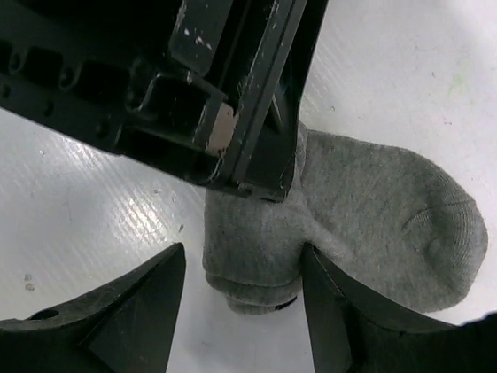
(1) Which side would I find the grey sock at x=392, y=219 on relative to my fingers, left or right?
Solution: Right
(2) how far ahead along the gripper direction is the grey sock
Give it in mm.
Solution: Approximately 24 mm
